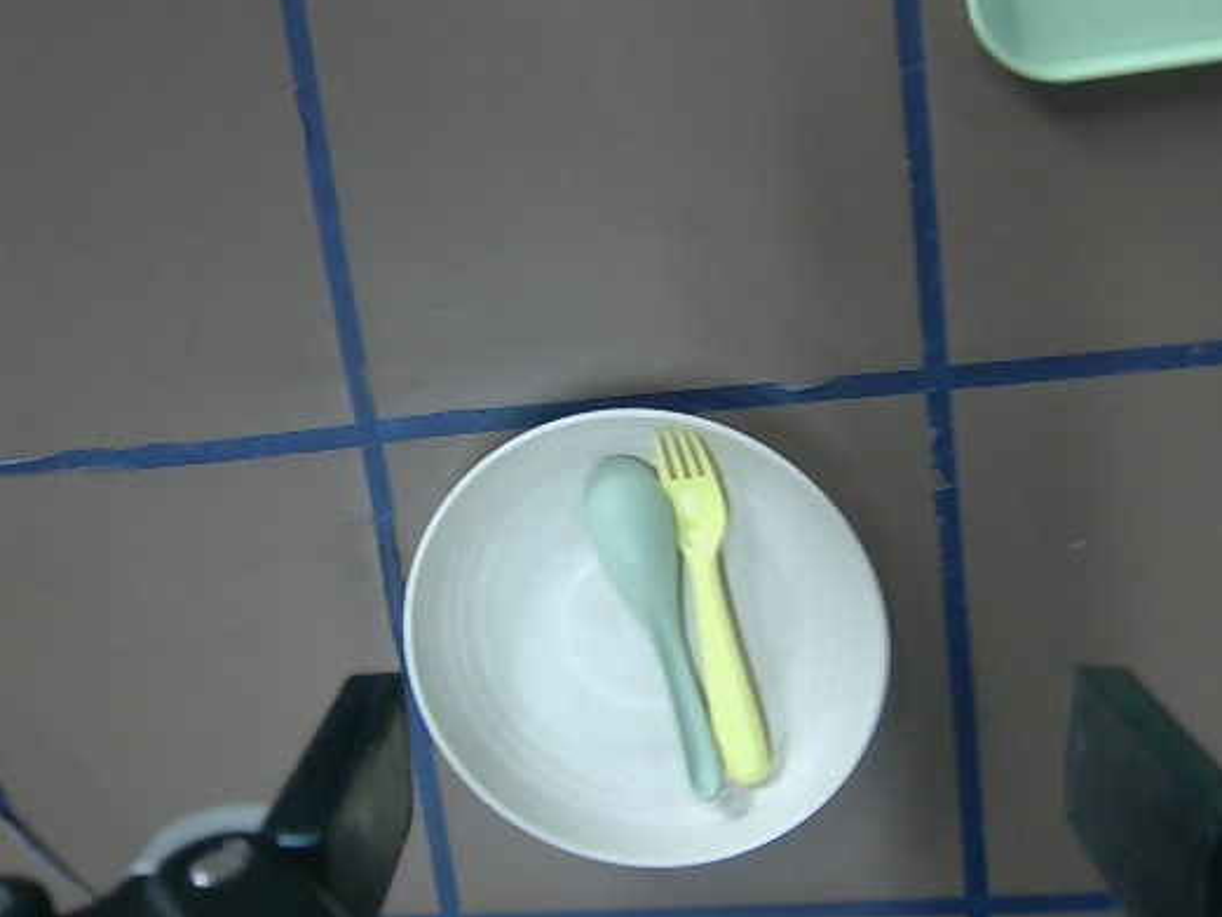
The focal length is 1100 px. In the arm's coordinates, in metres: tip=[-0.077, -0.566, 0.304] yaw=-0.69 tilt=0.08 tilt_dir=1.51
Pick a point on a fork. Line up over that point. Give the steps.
Fork: at (686, 465)
Spot straight below the gripper: (734, 418)
Error right in the image ~ -0.020 m
Error up in the image ~ -0.019 m
Image right, in the arm's axes = (cos(yaw), sin(yaw)) = (cos(-0.69), sin(-0.69)) = (0.771, -0.637)
Image up, in the arm's axes = (-sin(yaw), cos(yaw)) = (0.637, 0.771)
Move = error right * image right + error up * image up = -0.020 * (0.771, -0.637) + (-0.019) * (0.637, 0.771) = (-0.028, -0.002) m
Target = tip + move = (-0.077, -0.566) + (-0.028, -0.002) = (-0.105, -0.568) m
Distance to move = sqrt((-0.028)**2 + (-0.002)**2) = 0.028 m
Lined up before moving (within 0.02 m)? 0.028 >= 0.02, so no
